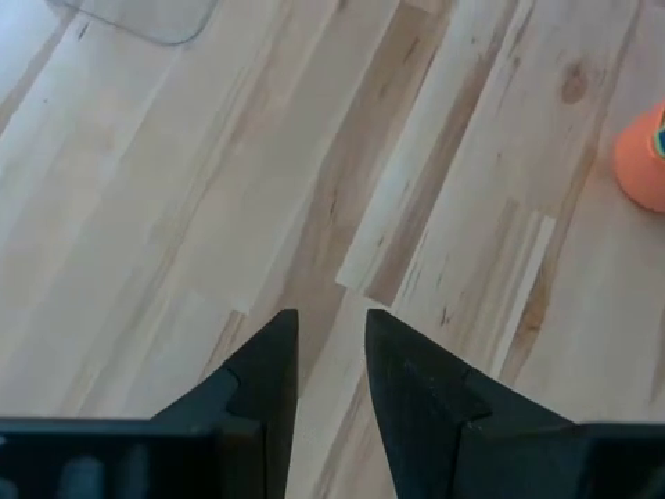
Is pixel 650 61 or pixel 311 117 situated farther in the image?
pixel 650 61

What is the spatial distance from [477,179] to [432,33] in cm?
12.3

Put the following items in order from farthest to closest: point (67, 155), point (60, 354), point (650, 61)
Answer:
point (650, 61)
point (67, 155)
point (60, 354)

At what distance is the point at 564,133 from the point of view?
1.179 ft

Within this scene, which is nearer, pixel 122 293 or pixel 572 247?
pixel 122 293

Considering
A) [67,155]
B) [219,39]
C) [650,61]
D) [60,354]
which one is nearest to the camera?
[60,354]

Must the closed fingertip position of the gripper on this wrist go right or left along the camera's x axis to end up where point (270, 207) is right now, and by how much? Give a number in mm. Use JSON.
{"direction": "left", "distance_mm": 46}

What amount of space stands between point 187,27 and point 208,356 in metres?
0.251

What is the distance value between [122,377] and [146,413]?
0.029 m

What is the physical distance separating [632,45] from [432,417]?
0.427m

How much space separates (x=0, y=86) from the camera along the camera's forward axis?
0.315 meters

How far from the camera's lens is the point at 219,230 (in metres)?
0.316

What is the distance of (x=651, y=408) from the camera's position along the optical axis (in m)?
0.329

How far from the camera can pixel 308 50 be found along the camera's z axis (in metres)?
0.348

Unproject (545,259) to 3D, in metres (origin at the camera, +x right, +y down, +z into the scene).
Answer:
(0.154, 0.008, 0.340)

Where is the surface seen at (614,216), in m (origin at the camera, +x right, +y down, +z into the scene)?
(0.210, -0.024, 0.352)

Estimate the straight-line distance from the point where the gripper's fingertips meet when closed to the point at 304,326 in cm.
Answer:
20.5

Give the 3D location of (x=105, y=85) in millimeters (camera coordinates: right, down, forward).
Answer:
(-171, -124, 325)

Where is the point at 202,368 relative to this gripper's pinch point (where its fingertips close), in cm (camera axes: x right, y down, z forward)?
(-9.0, 6.1, 18.8)

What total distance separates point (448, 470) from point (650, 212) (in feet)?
1.212

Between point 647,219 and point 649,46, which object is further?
point 649,46

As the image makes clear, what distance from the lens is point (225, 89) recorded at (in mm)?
335

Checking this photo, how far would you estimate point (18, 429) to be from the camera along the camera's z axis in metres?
0.033

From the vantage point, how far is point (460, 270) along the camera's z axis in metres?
0.331

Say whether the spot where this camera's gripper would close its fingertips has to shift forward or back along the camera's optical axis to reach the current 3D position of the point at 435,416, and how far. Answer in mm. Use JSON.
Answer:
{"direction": "back", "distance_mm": 40}

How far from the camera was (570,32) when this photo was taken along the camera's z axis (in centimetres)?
37.6

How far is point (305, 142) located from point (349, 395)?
7.26 inches
